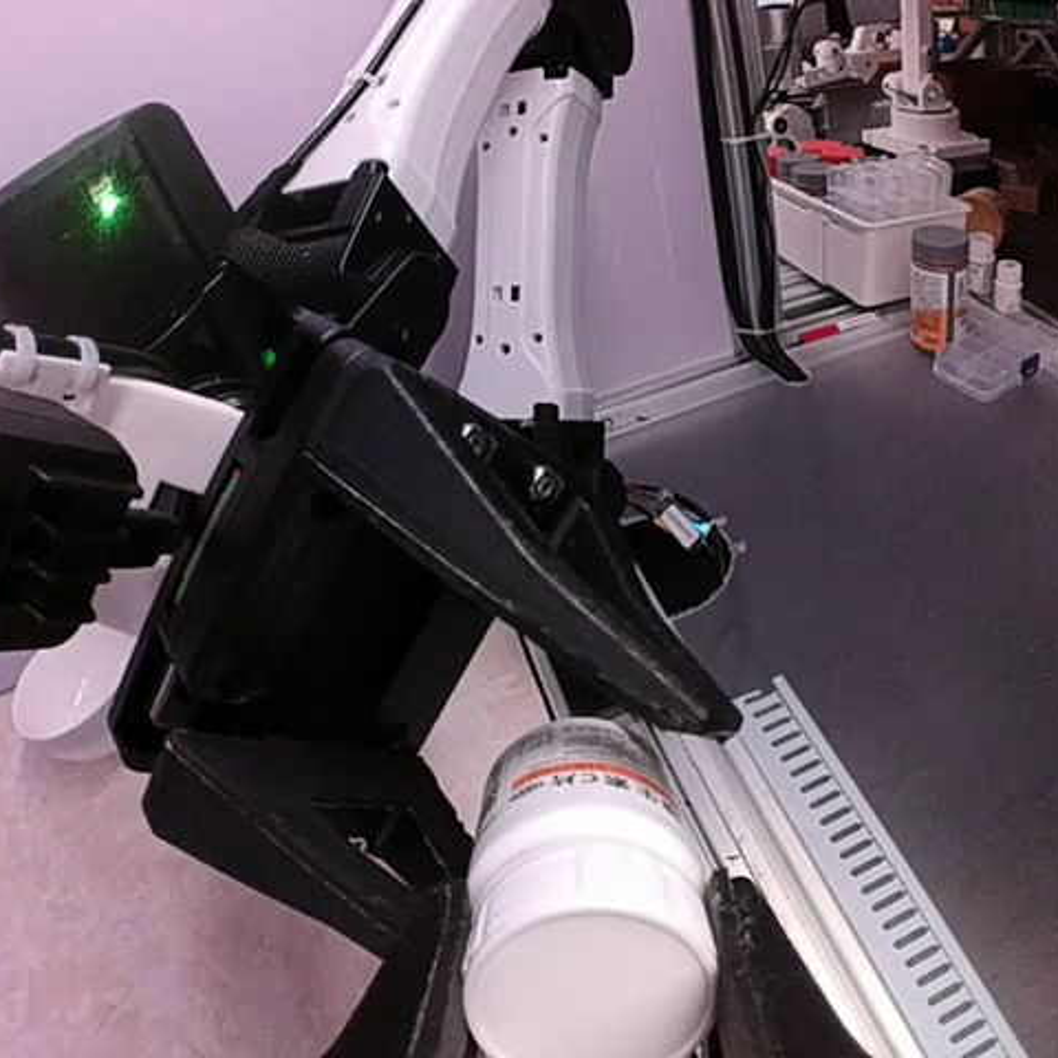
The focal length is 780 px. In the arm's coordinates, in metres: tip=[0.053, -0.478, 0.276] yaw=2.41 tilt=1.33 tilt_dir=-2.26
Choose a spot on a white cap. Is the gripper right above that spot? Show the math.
White cap: at (591, 953)
Spot straight below the gripper: (587, 915)
Gap right in the image: about 0.004 m
Gap up in the image: about -0.012 m
Image right, in the arm's axes = (cos(yaw), sin(yaw)) = (cos(2.41), sin(2.41)) = (-0.744, 0.668)
Image up, in the arm's axes = (-sin(yaw), cos(yaw)) = (-0.668, -0.744)
Move = gap right * image right + gap up * image up = 0.004 * (-0.744, 0.668) + (-0.012) * (-0.668, -0.744) = (0.005, 0.012) m
Goal = tip + move = (0.053, -0.478) + (0.005, 0.012) = (0.058, -0.466) m
Distance to move = sqrt(0.005^2 + 0.012^2) = 0.013 m
Lined up (within 0.02 m)? 0.013 < 0.02, so yes
